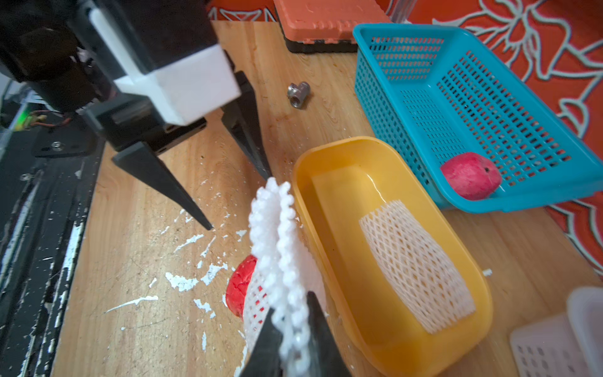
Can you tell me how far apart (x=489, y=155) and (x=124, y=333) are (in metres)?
0.601

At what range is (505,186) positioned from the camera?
36.9 cm

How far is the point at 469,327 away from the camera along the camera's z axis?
0.213 m

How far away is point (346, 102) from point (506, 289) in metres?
0.382

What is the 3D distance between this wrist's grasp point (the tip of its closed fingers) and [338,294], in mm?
130

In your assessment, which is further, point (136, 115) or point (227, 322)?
point (227, 322)

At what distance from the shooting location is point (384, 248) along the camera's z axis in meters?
0.264

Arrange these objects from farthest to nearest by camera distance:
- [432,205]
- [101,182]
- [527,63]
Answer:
[527,63] → [101,182] → [432,205]

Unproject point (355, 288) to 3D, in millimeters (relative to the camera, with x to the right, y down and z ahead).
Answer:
(77, 125, 270)

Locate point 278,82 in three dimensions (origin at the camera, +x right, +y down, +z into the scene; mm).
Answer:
(-35, -198, 444)

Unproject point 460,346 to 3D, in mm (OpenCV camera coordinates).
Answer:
(159, 146, 203)

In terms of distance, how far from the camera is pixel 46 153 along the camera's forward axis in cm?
29.9

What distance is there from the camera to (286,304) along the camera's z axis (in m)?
0.080

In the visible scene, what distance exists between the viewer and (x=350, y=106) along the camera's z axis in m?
0.438

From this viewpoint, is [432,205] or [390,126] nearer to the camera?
[432,205]

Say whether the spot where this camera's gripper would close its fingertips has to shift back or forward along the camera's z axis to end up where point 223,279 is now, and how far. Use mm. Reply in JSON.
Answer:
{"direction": "forward", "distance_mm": 163}

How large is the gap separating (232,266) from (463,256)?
0.275 m

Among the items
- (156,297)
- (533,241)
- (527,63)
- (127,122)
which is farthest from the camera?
(527,63)

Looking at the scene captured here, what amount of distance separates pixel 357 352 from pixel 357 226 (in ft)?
0.461

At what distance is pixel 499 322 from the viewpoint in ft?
0.900

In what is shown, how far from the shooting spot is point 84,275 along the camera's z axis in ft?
0.790

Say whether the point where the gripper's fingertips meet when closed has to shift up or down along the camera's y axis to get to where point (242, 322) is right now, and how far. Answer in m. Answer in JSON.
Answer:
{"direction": "down", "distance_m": 0.096}

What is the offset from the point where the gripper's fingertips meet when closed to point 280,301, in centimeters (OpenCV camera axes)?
(-0.6, -0.9, -1.5)

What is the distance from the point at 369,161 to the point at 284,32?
38.3 cm

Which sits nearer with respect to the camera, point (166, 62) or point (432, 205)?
point (166, 62)

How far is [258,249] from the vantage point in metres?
0.092

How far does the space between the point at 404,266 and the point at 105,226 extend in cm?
37.1
